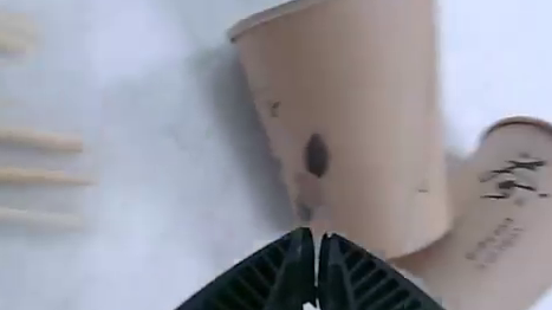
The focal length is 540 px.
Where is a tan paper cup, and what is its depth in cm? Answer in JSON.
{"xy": [341, 59], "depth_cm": 16.4}
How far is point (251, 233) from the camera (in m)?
0.210
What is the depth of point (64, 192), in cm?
17.6
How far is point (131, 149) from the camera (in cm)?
19.0
